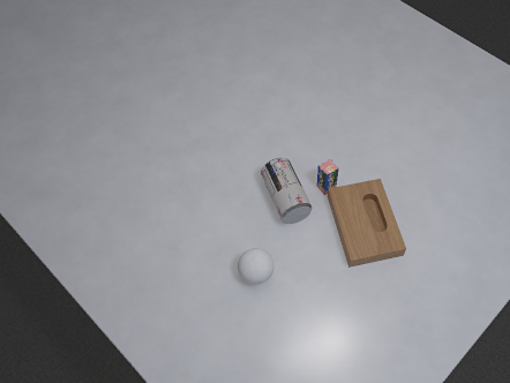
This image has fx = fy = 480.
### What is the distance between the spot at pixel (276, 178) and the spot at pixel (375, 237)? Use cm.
About 22.2 cm.

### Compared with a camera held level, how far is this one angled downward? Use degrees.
About 57°.

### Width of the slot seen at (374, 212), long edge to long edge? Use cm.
About 3.1 cm.

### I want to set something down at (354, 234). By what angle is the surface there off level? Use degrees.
About 0°.

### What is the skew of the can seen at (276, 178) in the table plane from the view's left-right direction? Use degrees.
About 70°.

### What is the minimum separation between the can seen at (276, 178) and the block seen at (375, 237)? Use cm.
About 4.2 cm.

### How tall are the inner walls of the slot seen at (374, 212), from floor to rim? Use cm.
About 2.0 cm.

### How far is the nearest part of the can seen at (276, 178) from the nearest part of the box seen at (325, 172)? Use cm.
About 3.7 cm.

